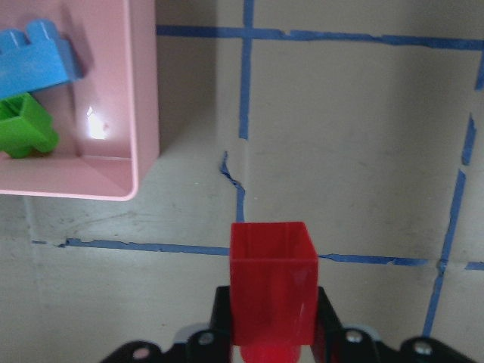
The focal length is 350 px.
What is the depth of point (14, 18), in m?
0.338
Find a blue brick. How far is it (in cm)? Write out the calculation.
Pixel: (35, 64)
Edges: (26, 28), (41, 88)
Apparent size = √((41 − 26)² + (88 − 28)²) = 62 px
Real size ≈ 6.2 cm
Distance = focal length × real size ÷ apparent size = 350 × 6.2 ÷ 62 = 35.0 cm
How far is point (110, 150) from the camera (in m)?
0.371
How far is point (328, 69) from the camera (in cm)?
34.7
